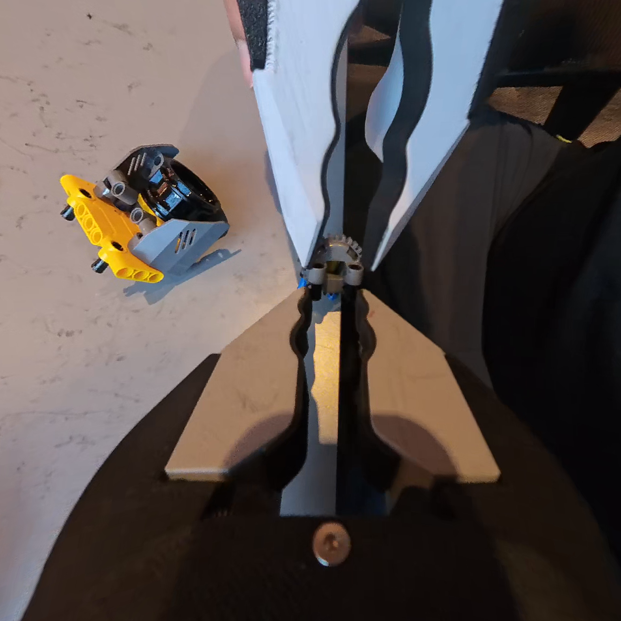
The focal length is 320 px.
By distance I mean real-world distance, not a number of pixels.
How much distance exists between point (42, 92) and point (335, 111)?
217mm

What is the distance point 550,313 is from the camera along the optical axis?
0.184m

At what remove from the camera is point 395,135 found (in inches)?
4.43

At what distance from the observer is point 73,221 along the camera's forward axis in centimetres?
18.6

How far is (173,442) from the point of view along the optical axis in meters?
0.071

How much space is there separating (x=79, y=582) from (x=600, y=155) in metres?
0.316

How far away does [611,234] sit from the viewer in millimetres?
157

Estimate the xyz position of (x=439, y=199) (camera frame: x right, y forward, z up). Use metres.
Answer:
(0.112, 0.267, 0.093)

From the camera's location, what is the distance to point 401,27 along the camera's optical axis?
0.104 m

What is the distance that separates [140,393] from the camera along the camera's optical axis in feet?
0.516

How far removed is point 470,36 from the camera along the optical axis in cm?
9.6

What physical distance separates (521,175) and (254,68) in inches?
10.94

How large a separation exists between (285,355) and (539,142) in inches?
13.17

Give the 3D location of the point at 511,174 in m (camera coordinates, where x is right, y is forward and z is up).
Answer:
(0.180, 0.273, 0.119)

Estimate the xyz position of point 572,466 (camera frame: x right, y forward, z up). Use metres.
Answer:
(0.165, 0.182, -0.099)

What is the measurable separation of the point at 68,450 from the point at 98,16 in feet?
0.894

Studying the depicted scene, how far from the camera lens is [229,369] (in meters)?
0.090

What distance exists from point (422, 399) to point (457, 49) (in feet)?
0.346
